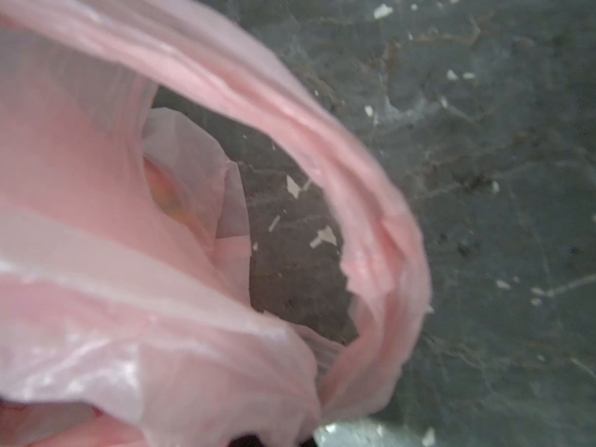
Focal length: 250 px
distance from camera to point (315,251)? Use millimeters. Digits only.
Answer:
109
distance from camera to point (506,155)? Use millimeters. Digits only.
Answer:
100
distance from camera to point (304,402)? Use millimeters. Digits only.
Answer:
72
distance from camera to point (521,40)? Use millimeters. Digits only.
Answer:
101
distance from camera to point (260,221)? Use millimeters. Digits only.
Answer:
113
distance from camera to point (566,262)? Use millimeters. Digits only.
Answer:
97
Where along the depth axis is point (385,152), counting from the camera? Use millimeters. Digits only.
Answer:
106
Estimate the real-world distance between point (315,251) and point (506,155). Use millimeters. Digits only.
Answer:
78
